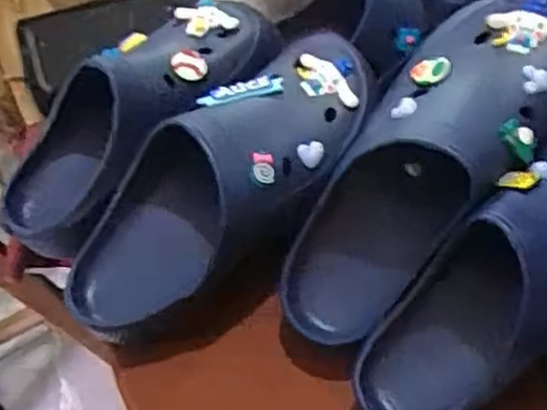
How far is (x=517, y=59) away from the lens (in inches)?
19.17

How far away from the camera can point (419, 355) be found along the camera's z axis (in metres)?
0.487

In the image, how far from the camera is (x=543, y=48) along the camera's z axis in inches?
18.97

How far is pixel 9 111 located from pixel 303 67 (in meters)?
0.388

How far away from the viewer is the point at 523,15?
1.603 feet

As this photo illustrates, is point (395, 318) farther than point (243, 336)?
No

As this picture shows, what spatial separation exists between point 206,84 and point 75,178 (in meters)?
0.135

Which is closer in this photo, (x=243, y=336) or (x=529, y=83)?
(x=529, y=83)

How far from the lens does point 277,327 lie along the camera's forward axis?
554 millimetres

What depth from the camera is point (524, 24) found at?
487mm

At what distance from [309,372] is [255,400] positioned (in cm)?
4.4

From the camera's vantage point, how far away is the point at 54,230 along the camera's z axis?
0.605 meters

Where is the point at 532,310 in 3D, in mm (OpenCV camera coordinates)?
(160, 65, 429)

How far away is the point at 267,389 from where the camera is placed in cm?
53.6

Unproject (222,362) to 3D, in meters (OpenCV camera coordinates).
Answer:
(-0.038, 0.119, 0.552)

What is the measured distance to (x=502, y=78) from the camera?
18.89 inches

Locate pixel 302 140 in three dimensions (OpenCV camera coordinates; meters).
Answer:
(0.023, -0.049, 0.553)

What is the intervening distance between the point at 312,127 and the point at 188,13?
16.9 cm

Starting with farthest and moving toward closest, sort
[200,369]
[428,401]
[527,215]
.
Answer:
1. [200,369]
2. [428,401]
3. [527,215]

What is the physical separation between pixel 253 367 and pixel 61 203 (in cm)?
21.0

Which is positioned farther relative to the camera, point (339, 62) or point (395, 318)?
point (339, 62)

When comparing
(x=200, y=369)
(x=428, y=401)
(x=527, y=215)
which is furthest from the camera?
(x=200, y=369)

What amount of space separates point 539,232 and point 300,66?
0.238m
